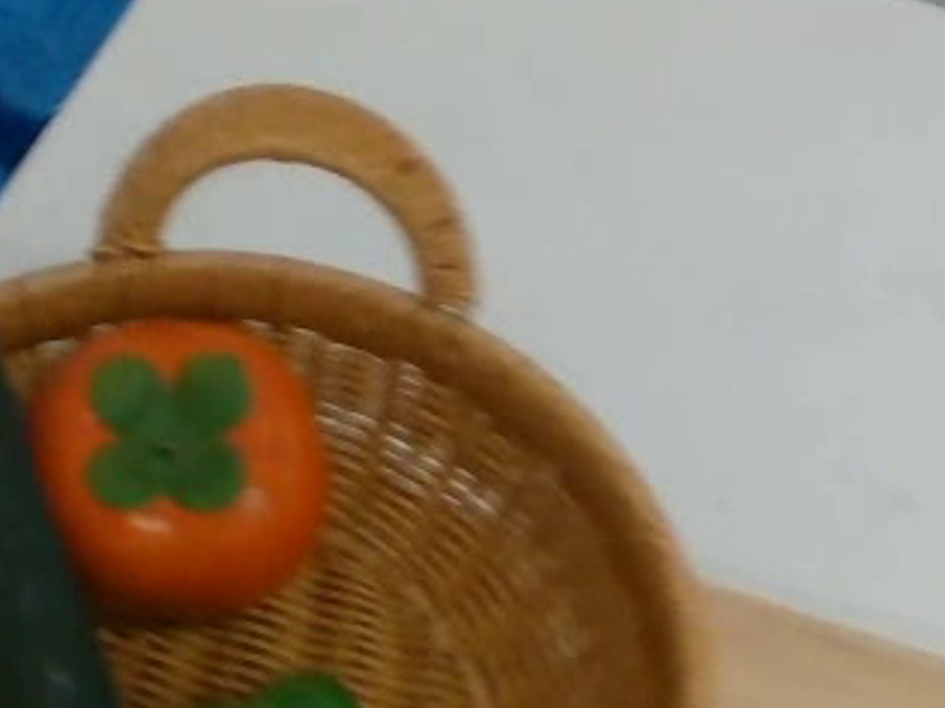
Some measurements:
[request] Estimate depth: the tomato.
[reply] 0.496 metres
[request] Tell me the distance between the camera and the basket.
[reply] 0.534 metres
[request] Would you mind estimating how wide the tomato is?
[reply] 0.076 metres
[request] distance the tomato near (x=174, y=431) and the basket near (x=494, y=595)
[reply] 0.110 metres
